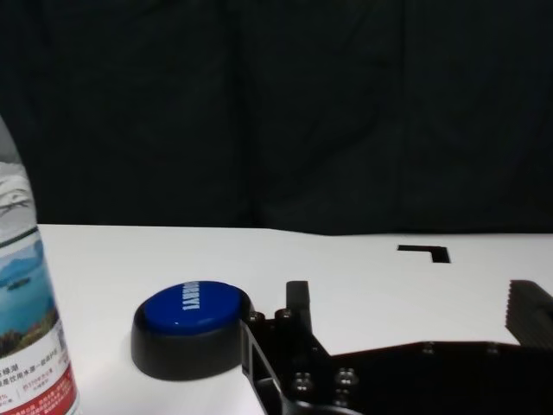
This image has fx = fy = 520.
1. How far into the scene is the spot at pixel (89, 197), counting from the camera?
0.621 m
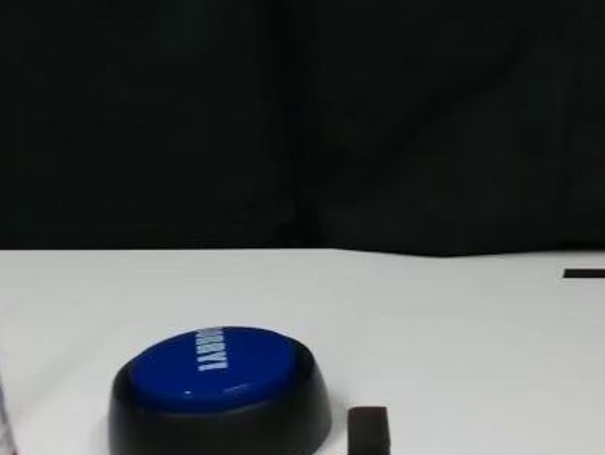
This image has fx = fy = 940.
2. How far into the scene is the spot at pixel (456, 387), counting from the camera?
0.394 m
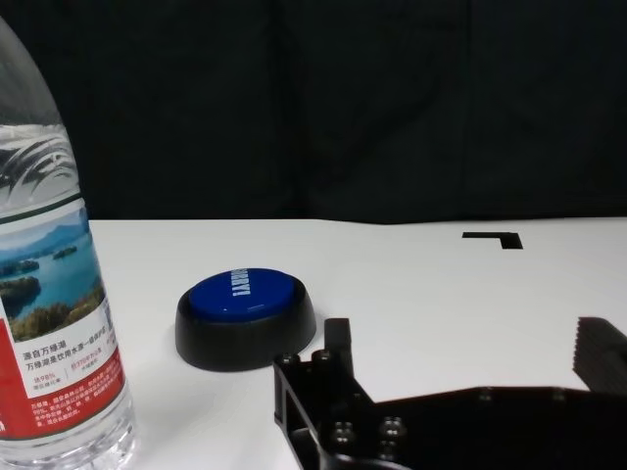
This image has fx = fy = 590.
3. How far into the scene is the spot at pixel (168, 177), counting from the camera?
0.613 m
